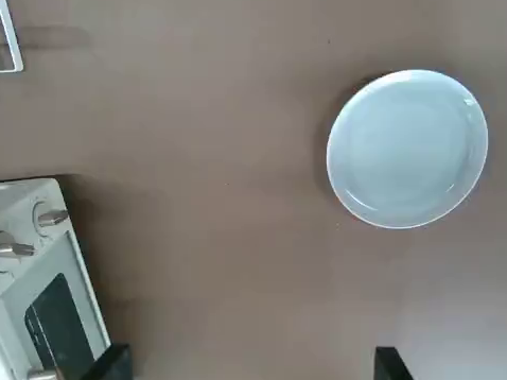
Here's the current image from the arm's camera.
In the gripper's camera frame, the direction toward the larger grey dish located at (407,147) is up.
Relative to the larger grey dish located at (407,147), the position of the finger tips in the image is lower.
